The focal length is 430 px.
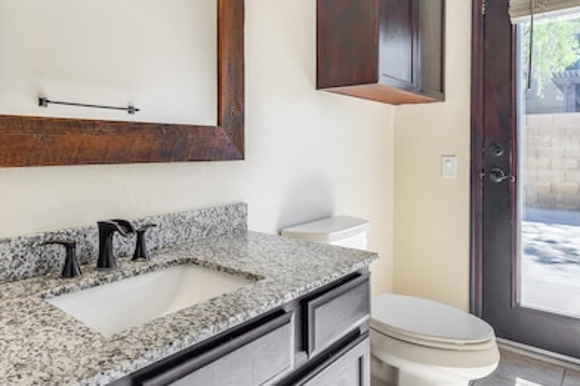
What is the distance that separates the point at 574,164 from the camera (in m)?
2.30

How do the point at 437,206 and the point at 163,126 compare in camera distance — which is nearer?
the point at 163,126

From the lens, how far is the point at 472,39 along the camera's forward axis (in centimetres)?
247

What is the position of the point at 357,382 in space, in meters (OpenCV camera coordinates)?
(0.19, 0.54, 1.35)

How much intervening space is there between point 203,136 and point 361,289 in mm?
682

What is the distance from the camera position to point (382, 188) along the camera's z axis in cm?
265

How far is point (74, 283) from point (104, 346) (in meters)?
0.37

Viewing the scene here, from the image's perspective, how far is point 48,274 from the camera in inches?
40.8

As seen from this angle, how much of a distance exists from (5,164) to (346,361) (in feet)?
3.37

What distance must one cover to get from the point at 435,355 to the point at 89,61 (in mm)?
1519

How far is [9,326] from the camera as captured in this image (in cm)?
74

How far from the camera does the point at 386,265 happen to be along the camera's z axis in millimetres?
2757

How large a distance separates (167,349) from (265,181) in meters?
1.07

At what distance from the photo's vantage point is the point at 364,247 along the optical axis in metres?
2.12

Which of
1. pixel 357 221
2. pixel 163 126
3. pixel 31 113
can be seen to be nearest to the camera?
pixel 31 113

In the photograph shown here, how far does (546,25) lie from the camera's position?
2.30 metres

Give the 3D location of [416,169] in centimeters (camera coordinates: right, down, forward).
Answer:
(75, -16, 271)

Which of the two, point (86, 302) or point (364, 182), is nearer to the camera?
point (86, 302)

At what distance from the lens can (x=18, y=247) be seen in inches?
38.7

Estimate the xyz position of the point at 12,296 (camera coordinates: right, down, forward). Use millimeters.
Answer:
(-587, 217, 877)

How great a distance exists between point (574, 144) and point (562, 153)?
0.21 ft

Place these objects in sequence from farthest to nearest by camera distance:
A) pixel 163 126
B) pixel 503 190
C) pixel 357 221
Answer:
pixel 503 190, pixel 357 221, pixel 163 126

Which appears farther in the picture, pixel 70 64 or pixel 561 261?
pixel 561 261
